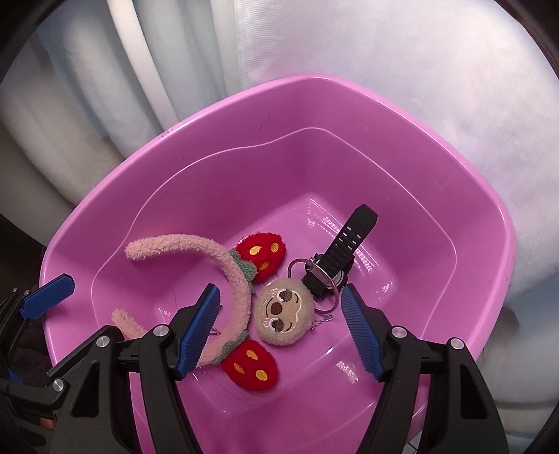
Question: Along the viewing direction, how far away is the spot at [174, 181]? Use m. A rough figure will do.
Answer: Looks like 0.18 m.

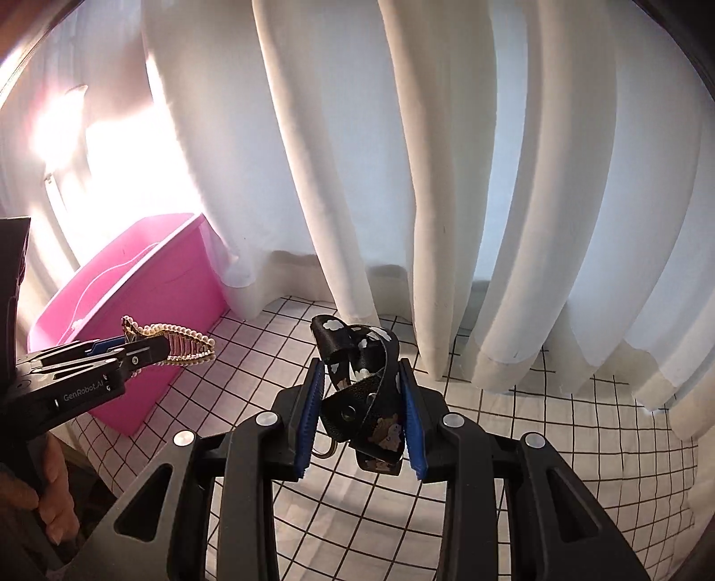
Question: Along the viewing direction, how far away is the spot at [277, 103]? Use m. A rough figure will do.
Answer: Looks like 0.17 m.

